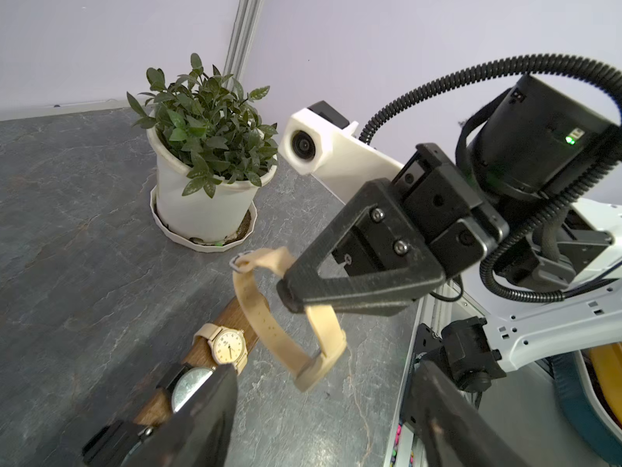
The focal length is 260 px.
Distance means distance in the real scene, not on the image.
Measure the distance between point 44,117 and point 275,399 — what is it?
0.538 m

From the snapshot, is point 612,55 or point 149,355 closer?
point 149,355

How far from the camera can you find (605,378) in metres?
0.555

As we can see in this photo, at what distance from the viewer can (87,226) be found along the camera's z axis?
36.2 centimetres

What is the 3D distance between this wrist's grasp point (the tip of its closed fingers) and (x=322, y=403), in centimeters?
31.9

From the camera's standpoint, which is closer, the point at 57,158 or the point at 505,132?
the point at 505,132

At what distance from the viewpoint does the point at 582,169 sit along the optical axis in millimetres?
126

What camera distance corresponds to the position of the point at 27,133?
0.402 metres

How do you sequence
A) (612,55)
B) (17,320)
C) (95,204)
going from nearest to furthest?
(17,320), (95,204), (612,55)

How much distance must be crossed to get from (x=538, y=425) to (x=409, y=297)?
0.697 m

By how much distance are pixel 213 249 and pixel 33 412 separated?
23.2cm

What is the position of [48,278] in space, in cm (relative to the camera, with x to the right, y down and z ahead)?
(-29.8, 4.7, 31.0)

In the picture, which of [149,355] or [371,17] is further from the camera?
[371,17]

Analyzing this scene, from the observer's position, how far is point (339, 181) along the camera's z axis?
0.556 ft

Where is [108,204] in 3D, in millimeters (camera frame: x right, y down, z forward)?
(-295, -40, 393)

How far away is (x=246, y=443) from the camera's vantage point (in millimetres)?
301

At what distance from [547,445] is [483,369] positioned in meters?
0.359

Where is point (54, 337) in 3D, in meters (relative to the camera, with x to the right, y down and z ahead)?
(-0.266, 0.101, 0.283)

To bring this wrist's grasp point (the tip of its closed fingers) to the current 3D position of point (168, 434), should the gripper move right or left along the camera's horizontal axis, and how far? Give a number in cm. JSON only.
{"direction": "left", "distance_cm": 3.8}

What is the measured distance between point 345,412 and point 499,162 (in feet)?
1.188

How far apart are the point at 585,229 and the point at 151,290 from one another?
1.474ft

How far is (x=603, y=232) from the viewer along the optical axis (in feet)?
0.595

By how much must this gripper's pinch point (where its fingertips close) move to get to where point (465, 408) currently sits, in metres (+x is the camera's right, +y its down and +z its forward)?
(0.039, -0.005, -0.025)

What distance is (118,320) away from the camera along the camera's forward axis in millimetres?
316

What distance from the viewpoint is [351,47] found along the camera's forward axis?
58.4 cm

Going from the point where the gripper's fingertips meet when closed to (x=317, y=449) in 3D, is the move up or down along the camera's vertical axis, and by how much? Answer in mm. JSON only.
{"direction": "down", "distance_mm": 202}

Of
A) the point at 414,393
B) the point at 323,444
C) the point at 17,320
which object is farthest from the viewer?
the point at 323,444
